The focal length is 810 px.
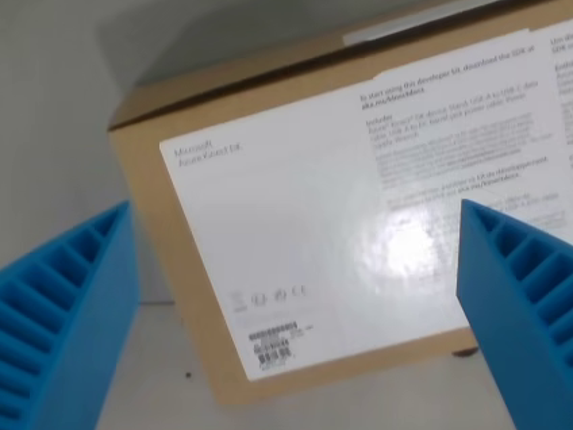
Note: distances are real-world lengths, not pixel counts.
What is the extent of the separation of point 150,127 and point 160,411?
20.7 cm

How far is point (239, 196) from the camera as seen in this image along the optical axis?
0.358 meters

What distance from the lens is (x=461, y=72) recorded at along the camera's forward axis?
33.6 cm

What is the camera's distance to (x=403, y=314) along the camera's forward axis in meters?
0.382

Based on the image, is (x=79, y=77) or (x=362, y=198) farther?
(x=79, y=77)

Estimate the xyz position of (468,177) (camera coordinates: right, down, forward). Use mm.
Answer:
(79, -16, 354)

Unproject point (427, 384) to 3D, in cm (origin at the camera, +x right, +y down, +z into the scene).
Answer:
(8.2, 9.9, 47.7)

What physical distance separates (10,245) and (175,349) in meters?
0.107

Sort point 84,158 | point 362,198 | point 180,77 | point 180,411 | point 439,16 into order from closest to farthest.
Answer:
point 439,16, point 362,198, point 180,77, point 84,158, point 180,411

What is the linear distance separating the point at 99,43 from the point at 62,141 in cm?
5.4

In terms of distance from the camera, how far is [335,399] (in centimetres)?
48.1

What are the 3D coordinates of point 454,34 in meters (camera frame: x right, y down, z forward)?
(0.068, -0.073, 0.331)

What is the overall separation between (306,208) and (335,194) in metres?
0.015

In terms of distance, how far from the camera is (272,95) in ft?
1.116

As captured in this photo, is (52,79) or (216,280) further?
(52,79)

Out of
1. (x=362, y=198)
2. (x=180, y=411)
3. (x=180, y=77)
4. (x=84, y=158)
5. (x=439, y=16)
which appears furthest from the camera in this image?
(x=180, y=411)

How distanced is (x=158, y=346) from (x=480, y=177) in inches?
8.38

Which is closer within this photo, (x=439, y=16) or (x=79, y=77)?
(x=439, y=16)

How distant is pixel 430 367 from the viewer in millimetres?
472

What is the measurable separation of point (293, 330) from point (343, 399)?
11.3 centimetres

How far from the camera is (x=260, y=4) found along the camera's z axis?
1.262 ft

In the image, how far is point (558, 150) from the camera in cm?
34.9

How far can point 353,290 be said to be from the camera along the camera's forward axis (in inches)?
14.84
